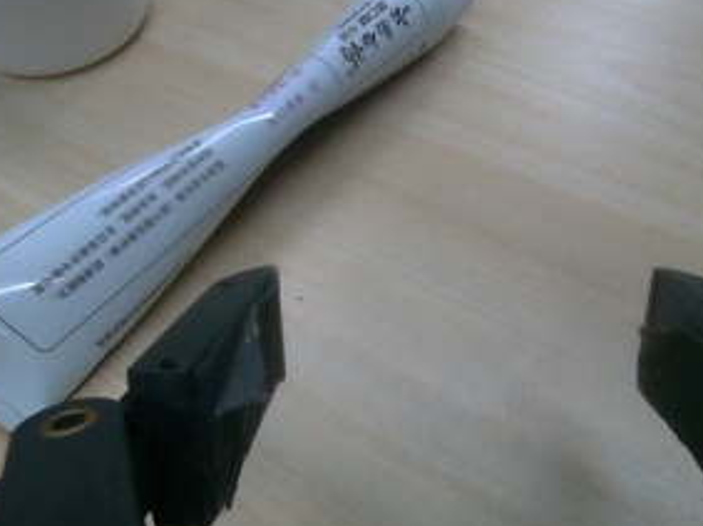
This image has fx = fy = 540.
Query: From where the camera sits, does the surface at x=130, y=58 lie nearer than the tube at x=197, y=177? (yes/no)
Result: No
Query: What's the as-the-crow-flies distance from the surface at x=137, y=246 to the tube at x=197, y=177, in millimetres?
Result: 23 mm
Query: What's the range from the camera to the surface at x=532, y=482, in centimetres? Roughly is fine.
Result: 12 cm
